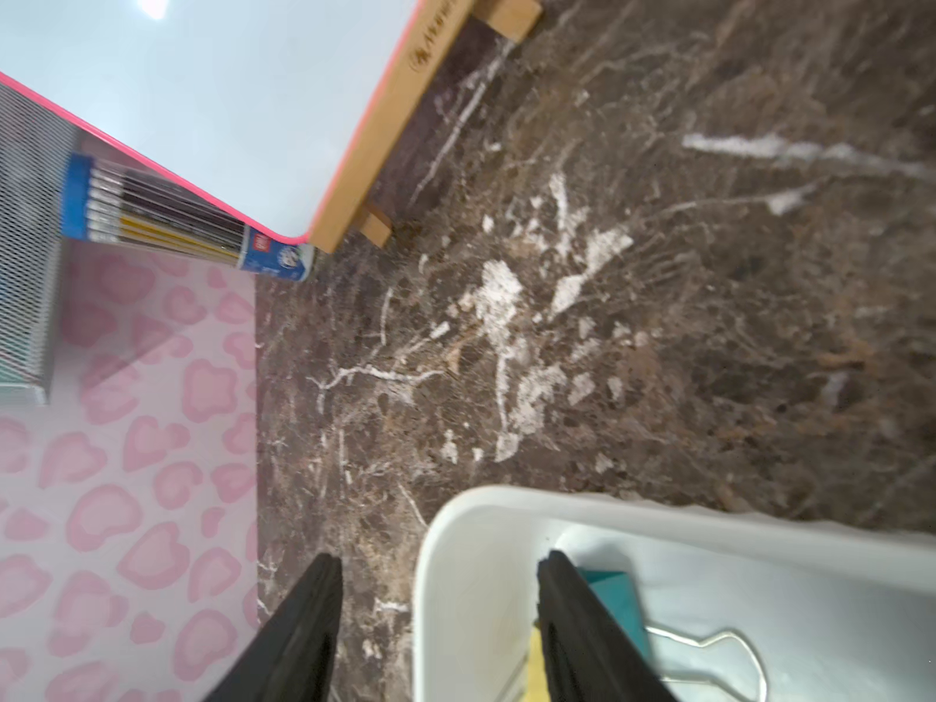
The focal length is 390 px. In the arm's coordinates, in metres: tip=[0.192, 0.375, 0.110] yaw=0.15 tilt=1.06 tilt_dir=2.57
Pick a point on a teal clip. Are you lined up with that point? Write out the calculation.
Teal clip: pixel (611, 587)
Where the gripper would land if it went straight down: (637, 517)
Error right in the image ≈ -0.004 m
Error up in the image ≈ -0.022 m
Image right, in the arm's axes = (cos(yaw), sin(yaw)) = (cos(0.15), sin(0.15)) = (0.989, 0.149)
Image up, in the arm's axes = (-sin(yaw), cos(yaw)) = (-0.149, 0.989)
Move = error right · image right + error up · image up = -0.004 · (0.989, 0.149) + (-0.022) · (-0.149, 0.989) = (-0.001, -0.022) m
New position = tip + move = (0.192, 0.375) + (-0.001, -0.022) = (0.191, 0.353) m
Distance to move = √((-0.001)² + (-0.022)²) = 0.022 m
Lined up (within 0.02 m)? 0.022 ≥ 0.02, so no
